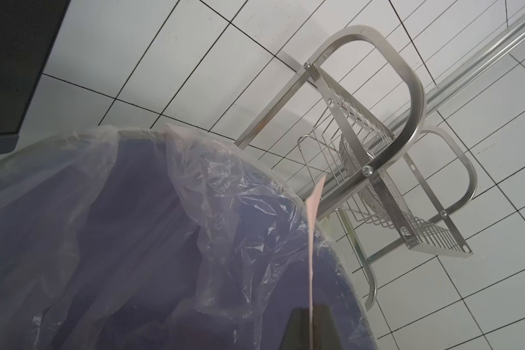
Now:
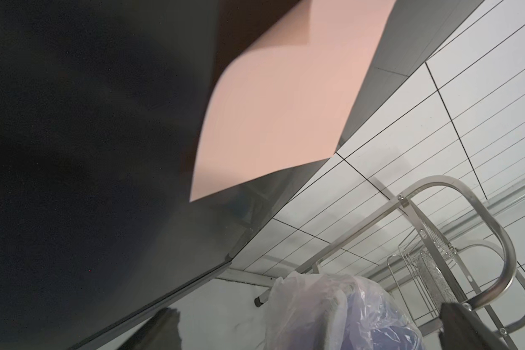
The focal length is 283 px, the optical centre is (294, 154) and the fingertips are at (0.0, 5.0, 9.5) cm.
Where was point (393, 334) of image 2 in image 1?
[266, 206]
